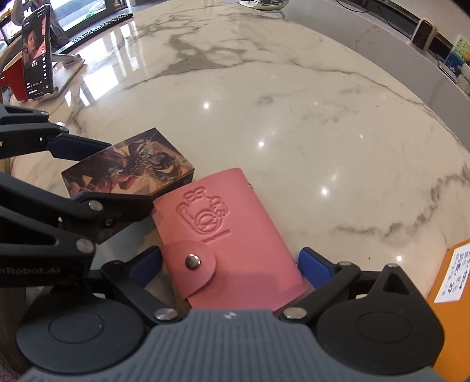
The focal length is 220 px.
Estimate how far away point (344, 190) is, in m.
0.177
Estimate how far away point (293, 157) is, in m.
0.190
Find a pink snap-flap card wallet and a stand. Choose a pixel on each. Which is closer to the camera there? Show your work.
Pink snap-flap card wallet: pixel (232, 241), depth: about 12.3 cm
Stand: pixel (65, 77), depth: about 25.2 cm
Comparison: 12.3 < 25.2
Answer: pink snap-flap card wallet
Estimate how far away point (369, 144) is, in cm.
20.0
